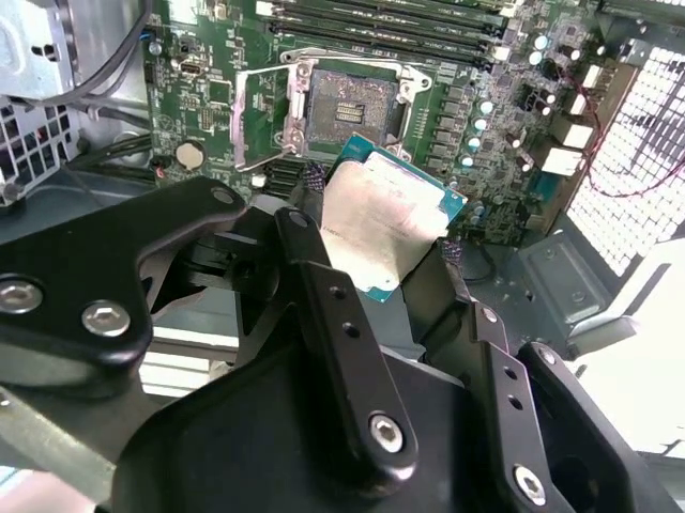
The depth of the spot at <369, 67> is 28 centimeters.
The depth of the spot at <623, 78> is 26 centimeters.
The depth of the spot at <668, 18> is 20 centimeters.
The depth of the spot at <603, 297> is 24 centimeters.
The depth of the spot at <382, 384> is 7 centimeters.
